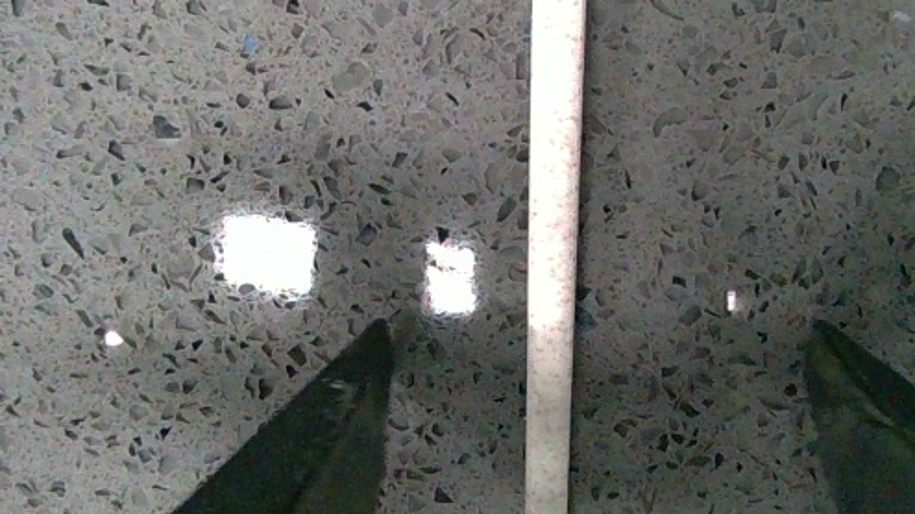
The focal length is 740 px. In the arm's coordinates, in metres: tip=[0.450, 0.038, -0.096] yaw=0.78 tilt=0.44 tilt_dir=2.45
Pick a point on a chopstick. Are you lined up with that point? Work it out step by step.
Chopstick: pixel (559, 169)
Spot straight below the gripper: (581, 342)
Offset right in the image ≈ -0.003 m
Offset up in the image ≈ 0.024 m
Image right, in the arm's axes = (cos(yaw), sin(yaw)) = (cos(0.78), sin(0.78)) = (0.711, 0.703)
Image up, in the arm's axes = (-sin(yaw), cos(yaw)) = (-0.703, 0.711)
Move = offset right × image right + offset up × image up = -0.003 × (0.711, 0.703) + 0.024 × (-0.703, 0.711) = (-0.019, 0.015) m
Target = tip + move = (0.450, 0.038) + (-0.019, 0.015) = (0.431, 0.053) m
Length of the move = √((-0.019)² + 0.015²) = 0.024 m
Lined up (within 0.02 m)? 0.024 ≥ 0.02, so no
